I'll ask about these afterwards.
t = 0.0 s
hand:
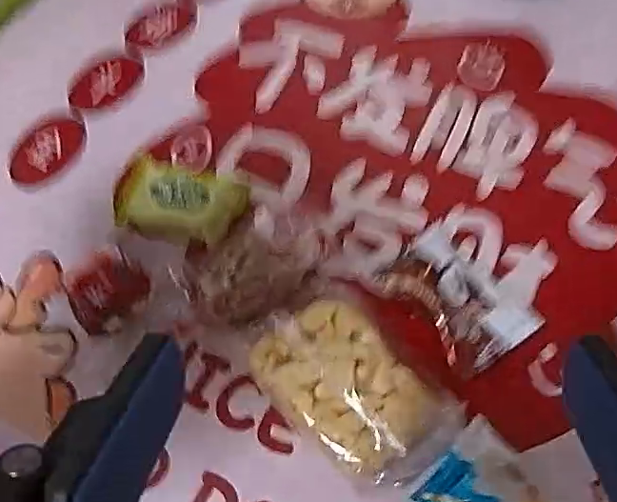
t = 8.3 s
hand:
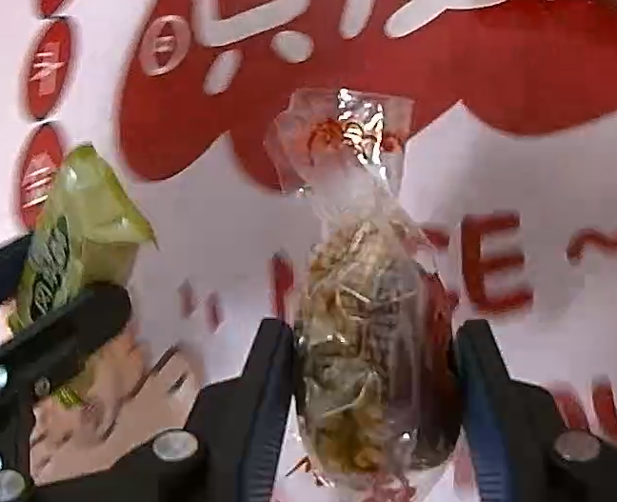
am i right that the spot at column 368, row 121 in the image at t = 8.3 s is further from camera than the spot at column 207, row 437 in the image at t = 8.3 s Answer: Yes.
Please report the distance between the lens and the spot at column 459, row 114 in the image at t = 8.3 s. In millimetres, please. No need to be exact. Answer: I'd say 181 millimeters.
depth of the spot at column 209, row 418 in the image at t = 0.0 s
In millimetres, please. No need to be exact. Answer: 285 millimeters or so.
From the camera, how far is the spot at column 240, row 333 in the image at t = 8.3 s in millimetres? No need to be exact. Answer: I'd estimate 217 millimeters.
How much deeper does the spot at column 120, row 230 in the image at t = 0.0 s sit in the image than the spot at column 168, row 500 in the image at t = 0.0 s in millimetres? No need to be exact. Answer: Depth difference is 70 millimeters.
